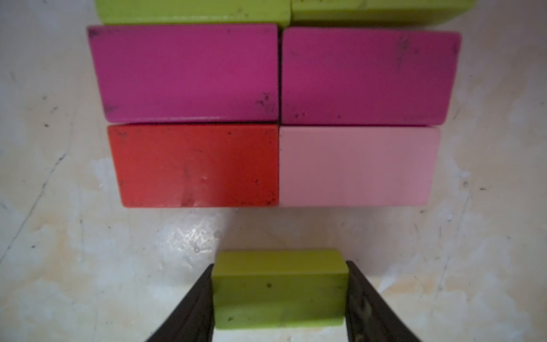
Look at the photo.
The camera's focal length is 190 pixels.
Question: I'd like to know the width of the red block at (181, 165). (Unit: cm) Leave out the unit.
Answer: 2.9

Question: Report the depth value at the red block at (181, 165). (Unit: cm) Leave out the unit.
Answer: 7.1

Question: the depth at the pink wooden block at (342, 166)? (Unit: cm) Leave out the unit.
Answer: 7.3

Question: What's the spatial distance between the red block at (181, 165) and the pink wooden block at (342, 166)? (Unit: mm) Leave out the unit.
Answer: 60

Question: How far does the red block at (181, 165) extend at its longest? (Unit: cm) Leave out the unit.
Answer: 6.0

